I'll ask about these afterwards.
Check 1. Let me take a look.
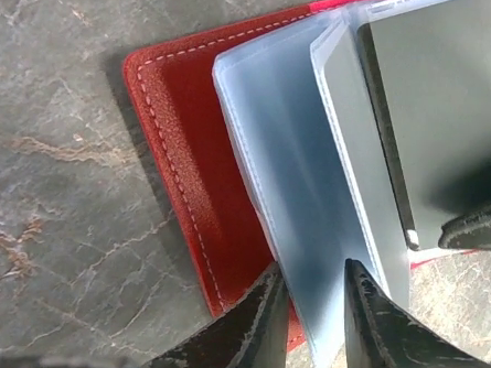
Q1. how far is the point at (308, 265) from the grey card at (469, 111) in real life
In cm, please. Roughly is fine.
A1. ~7 cm

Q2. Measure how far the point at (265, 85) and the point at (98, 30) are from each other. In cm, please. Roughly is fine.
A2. ~4 cm

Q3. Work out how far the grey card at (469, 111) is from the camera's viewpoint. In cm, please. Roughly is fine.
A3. ~14 cm

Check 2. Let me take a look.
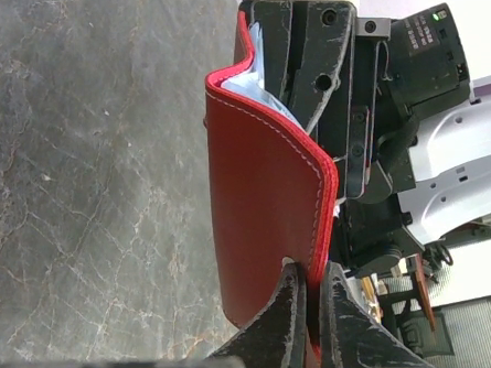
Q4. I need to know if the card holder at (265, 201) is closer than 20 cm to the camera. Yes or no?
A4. yes

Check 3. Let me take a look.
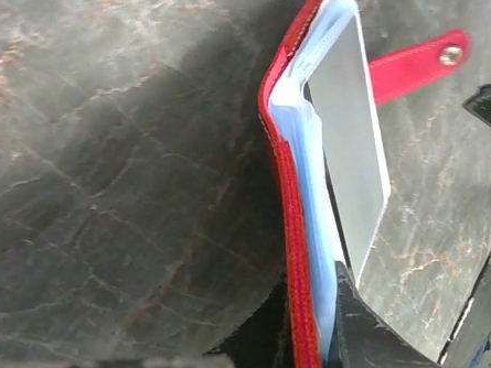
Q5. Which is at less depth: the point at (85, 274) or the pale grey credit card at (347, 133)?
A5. the point at (85, 274)

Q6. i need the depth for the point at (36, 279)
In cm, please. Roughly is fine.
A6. ~12 cm

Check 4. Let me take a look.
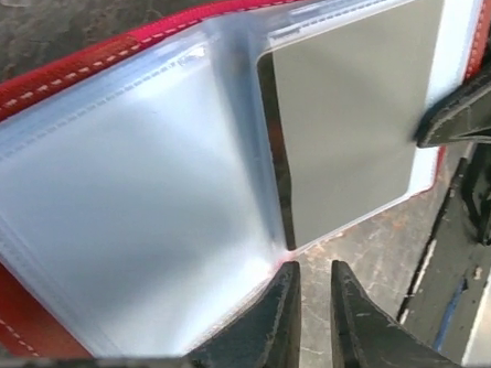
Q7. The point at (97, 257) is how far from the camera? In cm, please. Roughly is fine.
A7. ~12 cm

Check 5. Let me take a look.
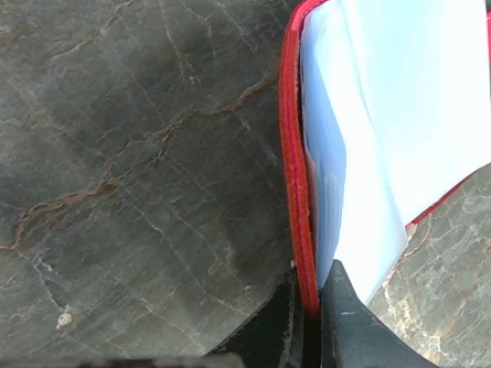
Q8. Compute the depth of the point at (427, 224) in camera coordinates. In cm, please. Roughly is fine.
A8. ~20 cm

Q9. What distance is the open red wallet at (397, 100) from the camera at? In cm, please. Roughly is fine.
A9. ~16 cm

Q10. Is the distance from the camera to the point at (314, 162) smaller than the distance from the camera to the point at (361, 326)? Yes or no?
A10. no

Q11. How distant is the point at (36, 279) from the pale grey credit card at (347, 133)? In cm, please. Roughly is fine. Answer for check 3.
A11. ~10 cm

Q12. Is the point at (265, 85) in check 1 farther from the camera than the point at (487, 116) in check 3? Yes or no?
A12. no

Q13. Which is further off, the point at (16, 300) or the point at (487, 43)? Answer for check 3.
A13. the point at (487, 43)

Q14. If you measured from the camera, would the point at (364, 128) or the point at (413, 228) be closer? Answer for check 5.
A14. the point at (364, 128)

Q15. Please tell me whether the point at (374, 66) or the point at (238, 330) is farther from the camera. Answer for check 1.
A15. the point at (374, 66)

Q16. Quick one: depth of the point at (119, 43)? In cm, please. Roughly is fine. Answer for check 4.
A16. ~10 cm

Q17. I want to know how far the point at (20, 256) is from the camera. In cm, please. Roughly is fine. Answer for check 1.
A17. ~12 cm

